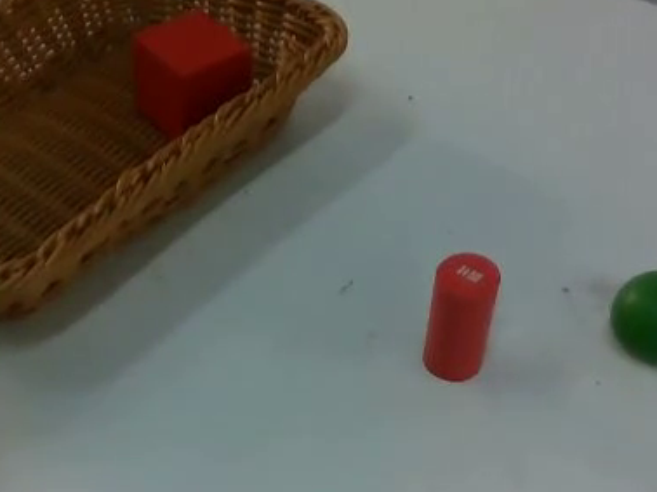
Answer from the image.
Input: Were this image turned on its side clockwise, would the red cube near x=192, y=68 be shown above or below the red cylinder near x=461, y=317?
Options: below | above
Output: above
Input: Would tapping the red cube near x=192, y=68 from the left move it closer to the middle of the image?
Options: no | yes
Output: yes
